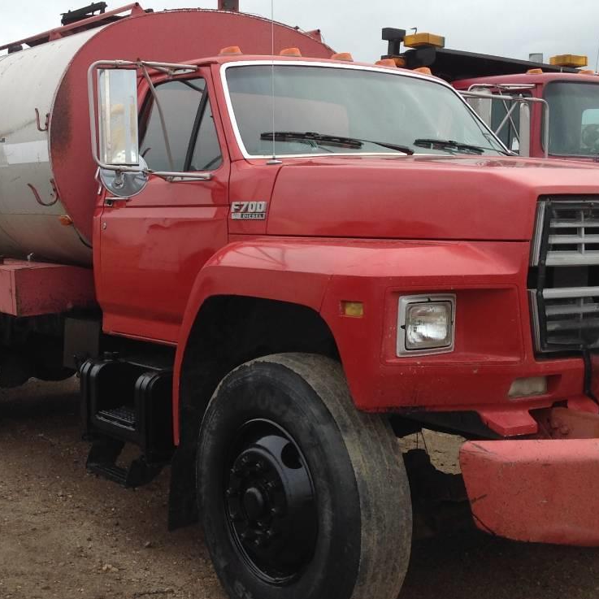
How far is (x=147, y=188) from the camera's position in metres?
4.54

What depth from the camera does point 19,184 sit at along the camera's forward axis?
18.0 ft

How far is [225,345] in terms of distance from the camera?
13.6 ft

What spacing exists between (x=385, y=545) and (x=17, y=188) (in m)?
3.36

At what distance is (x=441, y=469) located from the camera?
19.0 feet

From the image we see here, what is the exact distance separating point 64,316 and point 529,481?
3405mm

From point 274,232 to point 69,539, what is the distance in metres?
2.03

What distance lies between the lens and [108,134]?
3932 mm

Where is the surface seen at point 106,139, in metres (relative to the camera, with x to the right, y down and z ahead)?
(-0.81, -0.67, 3.93)

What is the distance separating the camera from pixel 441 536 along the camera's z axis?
3.79m

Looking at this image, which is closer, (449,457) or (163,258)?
(163,258)

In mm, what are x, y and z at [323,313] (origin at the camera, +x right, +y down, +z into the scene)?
(80, 47, 3248)

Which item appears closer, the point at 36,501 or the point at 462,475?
the point at 462,475

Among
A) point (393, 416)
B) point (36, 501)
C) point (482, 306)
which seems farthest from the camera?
point (36, 501)

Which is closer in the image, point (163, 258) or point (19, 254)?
point (163, 258)

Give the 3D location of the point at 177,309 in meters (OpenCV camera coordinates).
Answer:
(-0.56, 0.04, 4.34)

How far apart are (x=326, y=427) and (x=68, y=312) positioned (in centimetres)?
270

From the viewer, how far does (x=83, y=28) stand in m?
5.75

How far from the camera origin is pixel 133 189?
459cm

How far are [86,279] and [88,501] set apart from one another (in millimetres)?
1284

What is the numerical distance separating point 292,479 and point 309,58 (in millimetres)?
2285

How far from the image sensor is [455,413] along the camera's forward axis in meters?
3.40

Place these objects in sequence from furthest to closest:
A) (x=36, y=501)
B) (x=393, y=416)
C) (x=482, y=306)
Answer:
(x=36, y=501) > (x=393, y=416) > (x=482, y=306)
